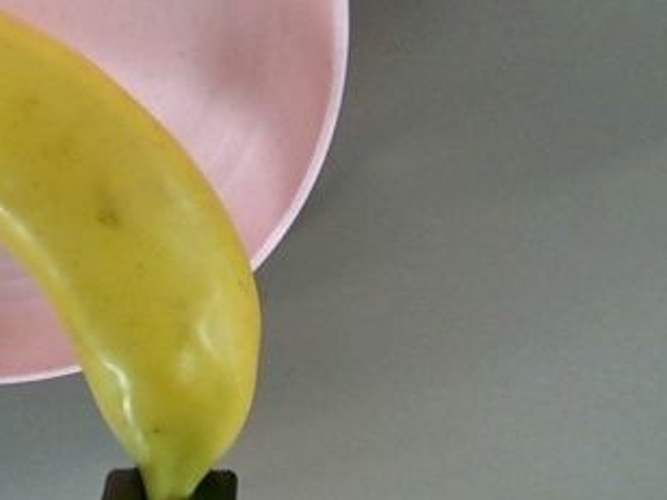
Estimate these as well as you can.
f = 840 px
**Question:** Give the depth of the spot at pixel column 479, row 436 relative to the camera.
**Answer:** around 28.8 cm

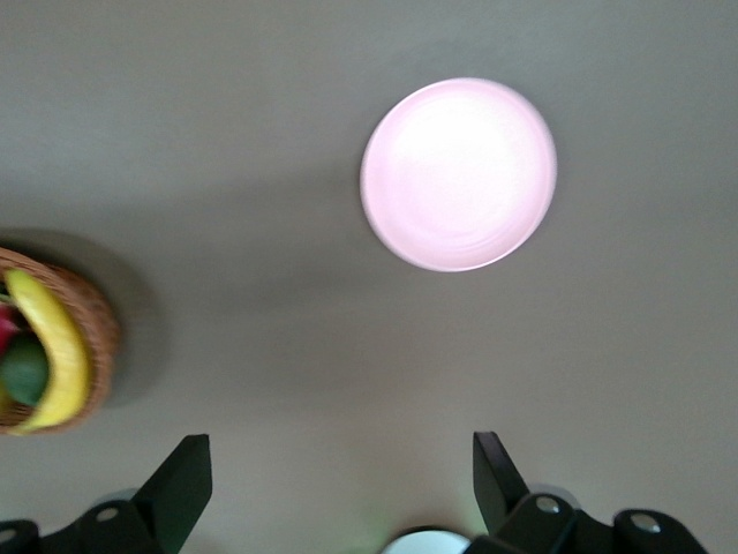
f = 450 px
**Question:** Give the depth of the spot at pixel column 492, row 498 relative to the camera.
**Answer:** around 12.4 cm

